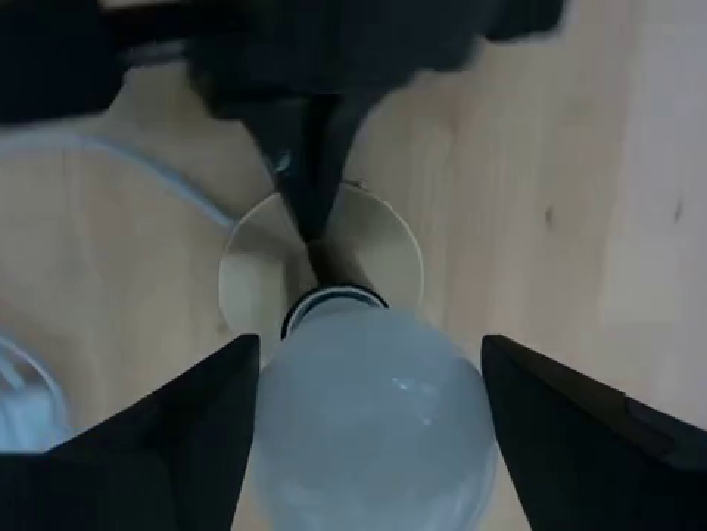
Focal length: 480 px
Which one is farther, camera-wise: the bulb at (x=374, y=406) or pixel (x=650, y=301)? Pixel (x=650, y=301)
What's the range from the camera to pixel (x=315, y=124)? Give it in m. 0.162 m
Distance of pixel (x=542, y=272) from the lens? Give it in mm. 250 mm
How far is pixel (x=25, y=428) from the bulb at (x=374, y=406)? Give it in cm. 21.5 cm
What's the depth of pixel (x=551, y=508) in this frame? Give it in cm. 8.0 cm
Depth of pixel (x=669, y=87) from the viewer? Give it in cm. 23.7 cm
